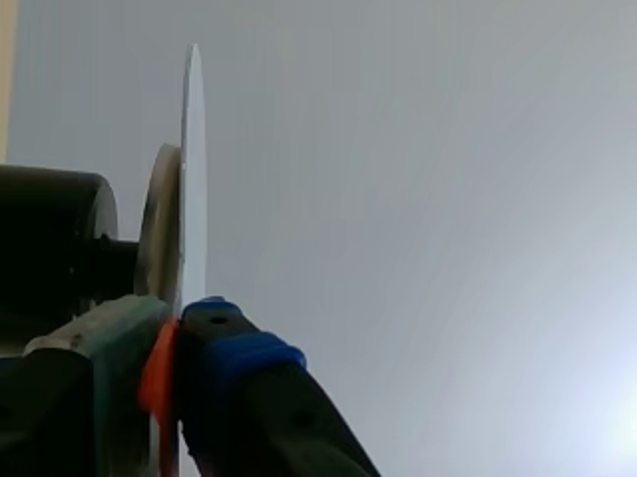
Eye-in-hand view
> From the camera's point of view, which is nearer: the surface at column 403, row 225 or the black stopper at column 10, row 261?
black stopper at column 10, row 261
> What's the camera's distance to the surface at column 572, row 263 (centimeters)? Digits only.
144.3
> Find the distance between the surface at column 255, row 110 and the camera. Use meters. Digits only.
1.200
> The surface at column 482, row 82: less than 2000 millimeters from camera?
yep
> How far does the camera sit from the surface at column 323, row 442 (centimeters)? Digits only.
8.7
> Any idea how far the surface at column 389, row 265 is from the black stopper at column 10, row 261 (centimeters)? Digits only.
133.2
